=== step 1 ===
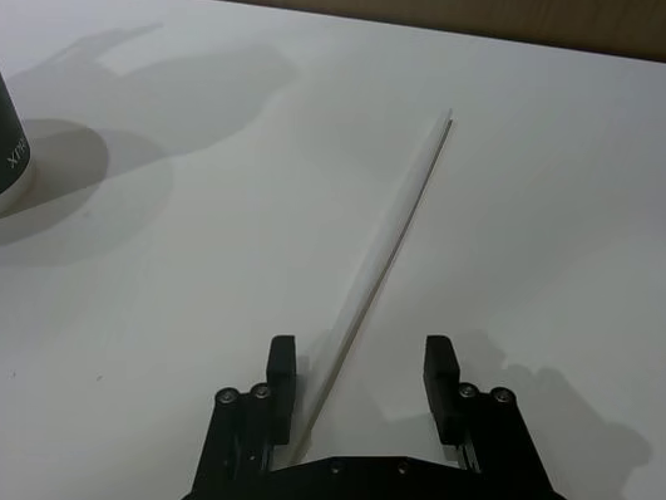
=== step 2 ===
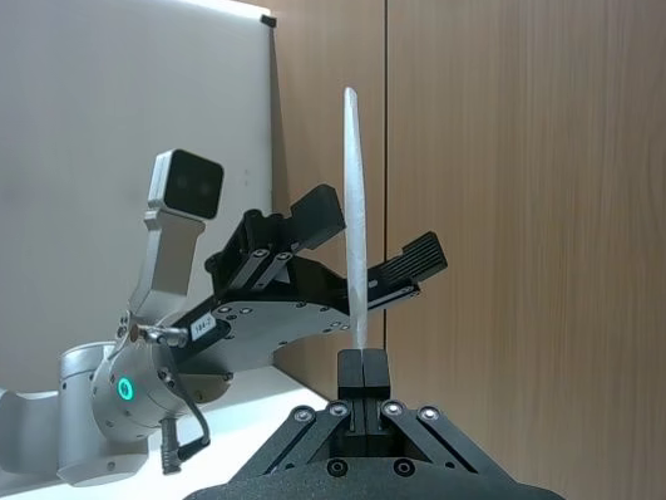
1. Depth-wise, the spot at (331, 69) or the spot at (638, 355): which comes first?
the spot at (638, 355)
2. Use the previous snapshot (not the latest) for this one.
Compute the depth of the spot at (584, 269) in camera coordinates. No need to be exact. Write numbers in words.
nine inches
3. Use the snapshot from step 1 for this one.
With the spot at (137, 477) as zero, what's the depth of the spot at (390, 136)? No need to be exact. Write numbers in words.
four inches
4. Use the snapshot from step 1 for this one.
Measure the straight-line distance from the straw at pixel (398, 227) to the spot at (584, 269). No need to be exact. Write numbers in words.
three inches
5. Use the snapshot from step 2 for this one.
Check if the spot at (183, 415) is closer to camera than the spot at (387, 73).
yes
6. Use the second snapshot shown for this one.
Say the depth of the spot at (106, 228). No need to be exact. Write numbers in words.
thirty-one inches
